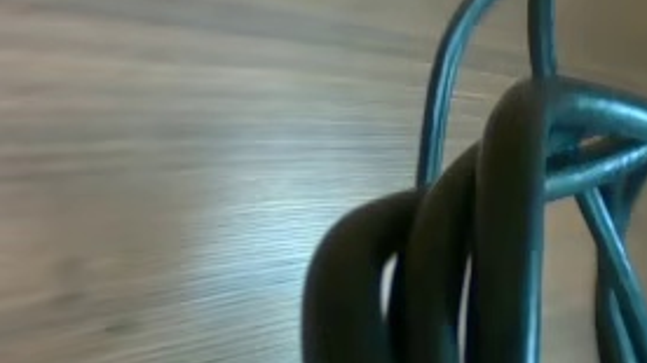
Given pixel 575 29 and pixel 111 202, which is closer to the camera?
pixel 111 202

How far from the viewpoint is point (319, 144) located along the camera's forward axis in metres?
0.345

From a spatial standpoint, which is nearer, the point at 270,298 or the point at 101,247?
the point at 101,247

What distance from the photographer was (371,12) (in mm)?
369

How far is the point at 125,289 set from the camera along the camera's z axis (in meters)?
0.285

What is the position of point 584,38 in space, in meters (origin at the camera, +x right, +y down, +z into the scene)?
(0.177, -0.098, 0.499)

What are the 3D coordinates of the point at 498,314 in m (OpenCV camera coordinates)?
(0.018, 0.014, 0.076)

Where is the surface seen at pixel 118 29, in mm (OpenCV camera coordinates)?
(-69, -53, 288)

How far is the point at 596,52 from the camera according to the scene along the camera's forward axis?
50.9cm

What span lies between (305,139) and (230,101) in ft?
0.127

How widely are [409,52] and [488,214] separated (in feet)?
1.023

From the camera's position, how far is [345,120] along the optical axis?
0.355 metres

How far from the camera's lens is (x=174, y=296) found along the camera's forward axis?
29.7cm

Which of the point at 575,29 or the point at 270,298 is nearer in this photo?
the point at 270,298

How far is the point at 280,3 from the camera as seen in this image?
1.095 feet

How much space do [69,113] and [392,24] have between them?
16.4cm

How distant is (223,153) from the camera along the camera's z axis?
313 mm

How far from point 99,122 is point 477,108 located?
0.693 ft

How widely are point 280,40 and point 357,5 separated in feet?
0.163

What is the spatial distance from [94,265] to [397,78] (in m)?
0.171

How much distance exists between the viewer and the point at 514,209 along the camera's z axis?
0.263 feet

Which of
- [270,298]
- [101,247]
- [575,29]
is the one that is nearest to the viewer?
[101,247]

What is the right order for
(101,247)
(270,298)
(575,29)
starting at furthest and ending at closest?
(575,29) → (270,298) → (101,247)
